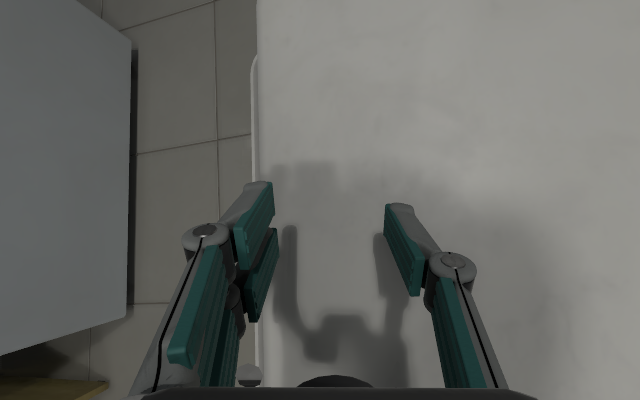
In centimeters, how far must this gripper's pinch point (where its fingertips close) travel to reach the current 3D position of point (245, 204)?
4.3

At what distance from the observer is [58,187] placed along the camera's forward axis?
0.578 meters

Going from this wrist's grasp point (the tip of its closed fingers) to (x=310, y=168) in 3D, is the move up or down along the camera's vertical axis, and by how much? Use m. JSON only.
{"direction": "up", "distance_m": 0.043}

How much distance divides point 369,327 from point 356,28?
23.4cm

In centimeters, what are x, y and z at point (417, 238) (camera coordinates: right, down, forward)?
(3.8, 1.5, 10.9)

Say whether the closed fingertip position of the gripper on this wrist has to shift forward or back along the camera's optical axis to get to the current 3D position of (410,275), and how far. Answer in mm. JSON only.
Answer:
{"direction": "back", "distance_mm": 29}

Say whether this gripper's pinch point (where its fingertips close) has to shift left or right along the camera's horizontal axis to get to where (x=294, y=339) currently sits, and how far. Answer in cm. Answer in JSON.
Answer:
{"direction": "left", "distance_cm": 2.4}

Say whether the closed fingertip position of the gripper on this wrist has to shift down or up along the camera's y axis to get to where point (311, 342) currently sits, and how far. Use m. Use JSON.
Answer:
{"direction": "down", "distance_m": 0.090}

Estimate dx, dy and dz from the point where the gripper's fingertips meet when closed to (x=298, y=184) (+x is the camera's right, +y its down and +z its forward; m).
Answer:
(-0.022, -0.030, 0.095)

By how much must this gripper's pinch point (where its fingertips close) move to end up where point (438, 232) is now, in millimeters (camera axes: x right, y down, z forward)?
(78, 6, 65)

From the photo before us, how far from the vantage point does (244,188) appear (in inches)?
5.16

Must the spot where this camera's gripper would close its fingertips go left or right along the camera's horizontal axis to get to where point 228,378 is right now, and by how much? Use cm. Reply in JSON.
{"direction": "left", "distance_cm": 3.1}

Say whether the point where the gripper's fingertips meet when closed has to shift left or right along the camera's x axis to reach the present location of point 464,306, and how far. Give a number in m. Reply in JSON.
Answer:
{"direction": "right", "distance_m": 0.035}

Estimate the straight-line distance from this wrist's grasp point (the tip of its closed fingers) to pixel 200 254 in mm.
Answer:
64

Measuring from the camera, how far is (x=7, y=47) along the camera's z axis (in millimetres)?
521

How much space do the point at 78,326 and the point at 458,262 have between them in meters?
0.778

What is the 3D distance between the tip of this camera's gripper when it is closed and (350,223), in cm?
8.3

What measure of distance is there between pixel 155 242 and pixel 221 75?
1.554 ft

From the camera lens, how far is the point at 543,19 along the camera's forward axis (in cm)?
19.6

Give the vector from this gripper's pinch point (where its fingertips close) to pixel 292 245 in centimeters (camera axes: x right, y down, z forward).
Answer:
(-2.7, 1.9, 9.1)
